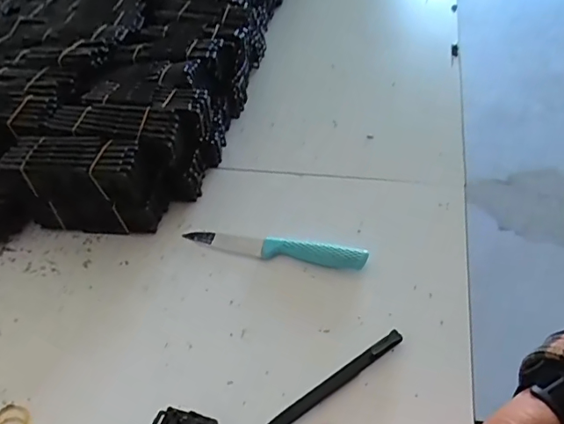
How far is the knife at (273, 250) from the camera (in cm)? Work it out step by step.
Edges: (182, 235), (367, 261)
True span across the line of sight ≈ 18.0 cm
Span in the image = √((367 − 182)² + (261 − 235)²) = 187 px
Focal length ≈ 510 px
Distance from the camera = focal length × true span / span in the image = 510 × 18.0 / 187 = 49.1 cm
